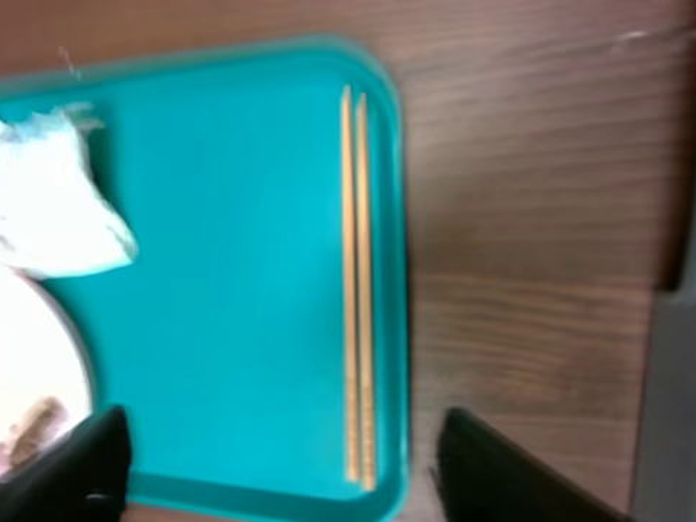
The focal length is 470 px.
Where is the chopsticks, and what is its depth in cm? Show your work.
Pixel: (358, 276)
Opposite edges: (355, 99), (361, 489)
Apparent size = √((361 − 355)² + (489 − 99)²) = 390 px
Real size ≈ 24.2 cm
Depth = focal length × real size ÷ apparent size = 470 × 24.2 ÷ 390 = 29.2 cm
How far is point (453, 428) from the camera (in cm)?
9.0
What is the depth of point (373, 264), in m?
0.273
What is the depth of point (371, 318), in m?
0.280
